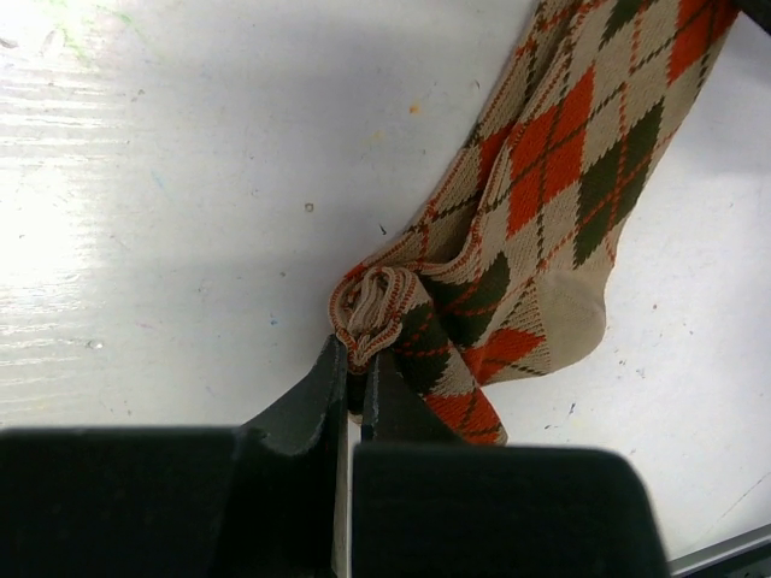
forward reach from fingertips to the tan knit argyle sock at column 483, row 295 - 23 millimeters
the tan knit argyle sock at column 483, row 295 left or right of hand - right
